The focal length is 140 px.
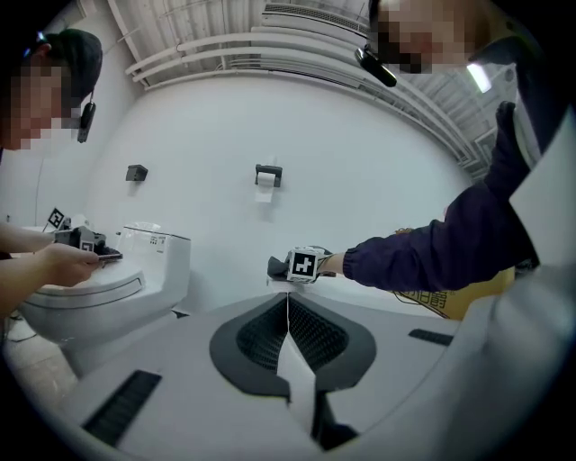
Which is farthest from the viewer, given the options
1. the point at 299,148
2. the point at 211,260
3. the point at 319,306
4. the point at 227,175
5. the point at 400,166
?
the point at 400,166

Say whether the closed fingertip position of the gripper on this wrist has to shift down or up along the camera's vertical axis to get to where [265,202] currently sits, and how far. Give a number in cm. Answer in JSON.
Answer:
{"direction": "up", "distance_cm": 21.5}

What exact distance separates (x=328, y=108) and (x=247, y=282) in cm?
165.6

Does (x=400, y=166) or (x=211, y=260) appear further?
(x=400, y=166)

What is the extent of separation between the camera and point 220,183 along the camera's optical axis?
32.74 inches

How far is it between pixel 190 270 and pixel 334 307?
3.093 ft

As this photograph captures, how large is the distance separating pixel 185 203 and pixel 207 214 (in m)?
0.189

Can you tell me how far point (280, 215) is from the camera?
854mm

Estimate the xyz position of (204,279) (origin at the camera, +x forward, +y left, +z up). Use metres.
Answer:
(0.742, 0.512, -0.316)

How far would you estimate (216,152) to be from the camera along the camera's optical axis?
855 millimetres

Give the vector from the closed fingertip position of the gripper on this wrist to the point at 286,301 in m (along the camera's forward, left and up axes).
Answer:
(-0.009, 0.008, -0.005)

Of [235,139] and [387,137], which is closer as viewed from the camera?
[235,139]

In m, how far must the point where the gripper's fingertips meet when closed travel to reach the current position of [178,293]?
0.681

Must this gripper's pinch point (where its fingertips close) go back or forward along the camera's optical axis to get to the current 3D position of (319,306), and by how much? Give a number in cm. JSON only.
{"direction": "back", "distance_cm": 2.7}

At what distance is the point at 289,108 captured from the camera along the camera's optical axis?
3.227 ft

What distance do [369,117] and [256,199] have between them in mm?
1544

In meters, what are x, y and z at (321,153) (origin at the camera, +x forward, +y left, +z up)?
(0.951, -0.266, 0.582)

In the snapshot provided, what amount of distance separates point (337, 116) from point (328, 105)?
0.563ft

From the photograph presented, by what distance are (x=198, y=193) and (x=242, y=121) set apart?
694 millimetres

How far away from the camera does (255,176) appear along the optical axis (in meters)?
0.866

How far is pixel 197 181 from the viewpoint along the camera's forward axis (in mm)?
814

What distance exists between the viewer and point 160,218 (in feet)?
2.457

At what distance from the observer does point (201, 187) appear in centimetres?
81.2

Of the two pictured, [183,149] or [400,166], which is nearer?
[183,149]

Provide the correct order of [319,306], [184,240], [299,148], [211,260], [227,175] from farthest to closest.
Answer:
[299,148]
[227,175]
[211,260]
[184,240]
[319,306]

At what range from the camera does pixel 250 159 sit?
877 millimetres

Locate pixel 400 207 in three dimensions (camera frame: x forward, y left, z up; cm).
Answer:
(98.8, -100.4, 18.9)
